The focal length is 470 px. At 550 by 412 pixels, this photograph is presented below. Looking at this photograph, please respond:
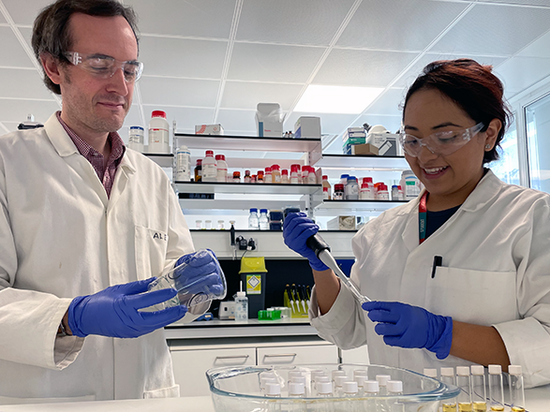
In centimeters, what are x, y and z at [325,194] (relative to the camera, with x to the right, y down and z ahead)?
(36, -8, 333)

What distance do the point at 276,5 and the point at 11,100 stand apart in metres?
3.07

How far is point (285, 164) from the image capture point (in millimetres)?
3746

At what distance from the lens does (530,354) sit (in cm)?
102

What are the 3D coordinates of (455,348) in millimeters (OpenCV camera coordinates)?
(419, 331, 1092)

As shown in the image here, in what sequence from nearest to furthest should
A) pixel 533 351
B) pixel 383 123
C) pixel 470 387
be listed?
pixel 470 387
pixel 533 351
pixel 383 123

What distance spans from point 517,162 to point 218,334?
13.8 ft

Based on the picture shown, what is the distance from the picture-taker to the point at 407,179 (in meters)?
3.50

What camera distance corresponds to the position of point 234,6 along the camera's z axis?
329cm

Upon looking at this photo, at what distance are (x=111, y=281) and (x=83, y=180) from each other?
283 millimetres

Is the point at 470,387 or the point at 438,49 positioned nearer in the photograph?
the point at 470,387

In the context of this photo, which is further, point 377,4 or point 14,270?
point 377,4

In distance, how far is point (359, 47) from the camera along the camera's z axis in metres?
3.91

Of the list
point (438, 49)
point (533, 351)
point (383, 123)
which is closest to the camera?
point (533, 351)

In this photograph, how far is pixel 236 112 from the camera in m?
5.30

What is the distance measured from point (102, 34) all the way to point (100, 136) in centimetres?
29

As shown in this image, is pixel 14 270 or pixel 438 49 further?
pixel 438 49

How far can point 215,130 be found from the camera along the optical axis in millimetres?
3298

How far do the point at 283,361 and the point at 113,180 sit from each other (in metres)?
1.63

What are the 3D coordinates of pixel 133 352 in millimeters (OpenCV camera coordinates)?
(-370, 383, 1234)

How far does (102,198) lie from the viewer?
1276mm

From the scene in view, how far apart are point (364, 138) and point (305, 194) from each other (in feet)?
2.02

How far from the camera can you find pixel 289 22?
3.50 metres
